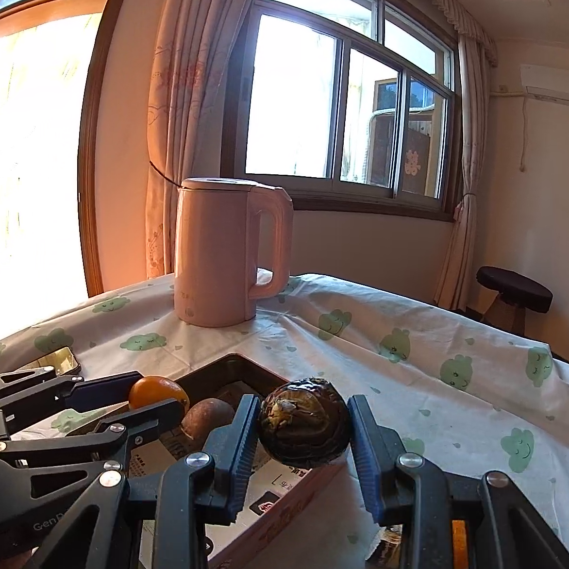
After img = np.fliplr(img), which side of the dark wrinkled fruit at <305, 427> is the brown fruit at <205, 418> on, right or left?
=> right
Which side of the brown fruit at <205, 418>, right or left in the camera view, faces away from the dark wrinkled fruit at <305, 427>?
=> left
